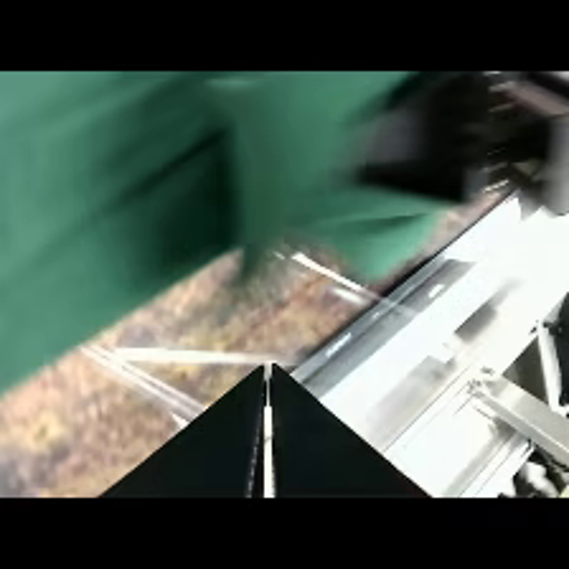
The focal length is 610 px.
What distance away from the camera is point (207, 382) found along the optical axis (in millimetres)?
402

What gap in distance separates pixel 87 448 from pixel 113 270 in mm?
106

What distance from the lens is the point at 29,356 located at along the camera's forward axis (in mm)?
321

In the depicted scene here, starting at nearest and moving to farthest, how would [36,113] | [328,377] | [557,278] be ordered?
[36,113] → [328,377] → [557,278]

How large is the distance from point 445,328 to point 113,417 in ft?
1.059

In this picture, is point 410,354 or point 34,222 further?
point 410,354

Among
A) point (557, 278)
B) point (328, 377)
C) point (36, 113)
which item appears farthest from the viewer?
point (557, 278)

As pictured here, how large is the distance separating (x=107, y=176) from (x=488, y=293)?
1.342 ft

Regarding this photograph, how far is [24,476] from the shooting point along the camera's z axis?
33.4cm

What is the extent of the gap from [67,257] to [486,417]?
1.560 ft

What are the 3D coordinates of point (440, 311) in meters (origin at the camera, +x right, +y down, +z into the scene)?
(0.157, 0.015, 0.546)

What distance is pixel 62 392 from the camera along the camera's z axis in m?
0.338

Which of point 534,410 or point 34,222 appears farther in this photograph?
point 534,410

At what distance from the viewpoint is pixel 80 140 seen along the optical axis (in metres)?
0.316

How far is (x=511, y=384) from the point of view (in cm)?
56.1

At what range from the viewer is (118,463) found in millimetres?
370

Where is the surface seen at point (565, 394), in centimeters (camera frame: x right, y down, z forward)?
(33.7, 11.3, 68.6)

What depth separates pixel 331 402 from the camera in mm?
474

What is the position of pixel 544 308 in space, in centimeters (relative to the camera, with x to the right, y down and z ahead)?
(29.3, 1.5, 64.0)

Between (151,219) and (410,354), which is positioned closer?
(151,219)

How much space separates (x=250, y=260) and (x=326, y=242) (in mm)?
68

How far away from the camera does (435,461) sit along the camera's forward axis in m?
0.576
